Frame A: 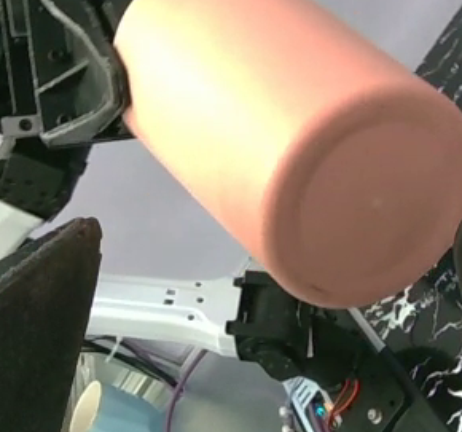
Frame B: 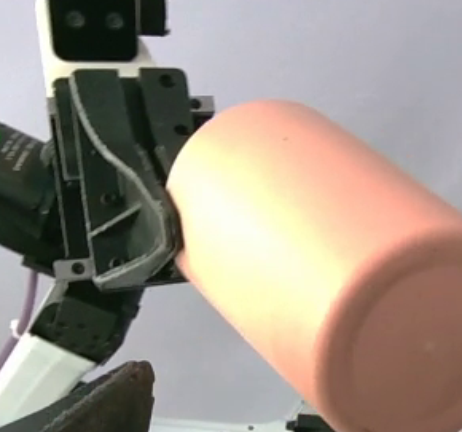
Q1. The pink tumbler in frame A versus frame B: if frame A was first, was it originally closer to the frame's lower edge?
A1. no

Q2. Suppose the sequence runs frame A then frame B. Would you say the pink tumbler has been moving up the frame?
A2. no

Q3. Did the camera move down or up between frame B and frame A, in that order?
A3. down

